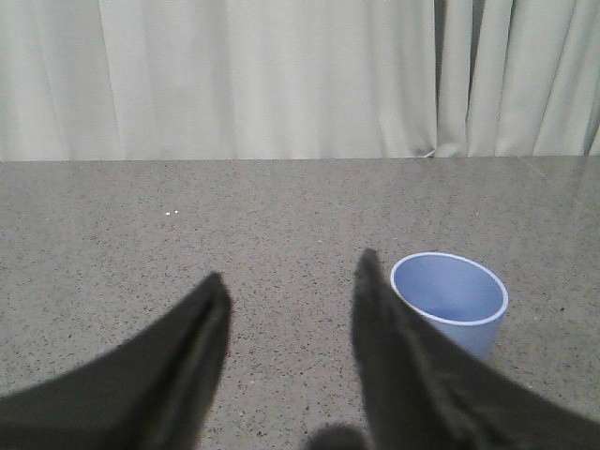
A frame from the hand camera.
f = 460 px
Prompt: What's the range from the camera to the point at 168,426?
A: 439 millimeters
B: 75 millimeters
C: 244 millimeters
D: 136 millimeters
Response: B: 75 millimeters

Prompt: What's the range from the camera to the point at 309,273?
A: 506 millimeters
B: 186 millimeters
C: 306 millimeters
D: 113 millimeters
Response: A: 506 millimeters

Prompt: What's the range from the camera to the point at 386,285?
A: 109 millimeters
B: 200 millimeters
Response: A: 109 millimeters

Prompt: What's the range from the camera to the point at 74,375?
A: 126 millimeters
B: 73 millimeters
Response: B: 73 millimeters

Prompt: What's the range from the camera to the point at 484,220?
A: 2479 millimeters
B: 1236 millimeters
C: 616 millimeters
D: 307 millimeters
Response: C: 616 millimeters

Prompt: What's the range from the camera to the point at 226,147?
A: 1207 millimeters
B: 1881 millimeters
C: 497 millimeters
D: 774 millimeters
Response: D: 774 millimeters

